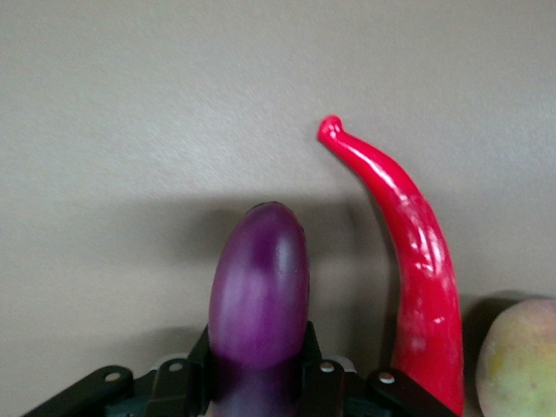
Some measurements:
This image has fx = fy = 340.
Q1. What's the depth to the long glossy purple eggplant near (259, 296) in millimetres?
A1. 118

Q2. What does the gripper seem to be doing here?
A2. Grasping a purple eggplant

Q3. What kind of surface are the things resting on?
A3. A plain, light grey-beige surface

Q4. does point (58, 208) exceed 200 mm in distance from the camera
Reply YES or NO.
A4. NO

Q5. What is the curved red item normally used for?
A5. It looks like a chili pepper, which is normally used to add spice to food.

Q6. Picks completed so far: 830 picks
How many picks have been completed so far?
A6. 830 picks

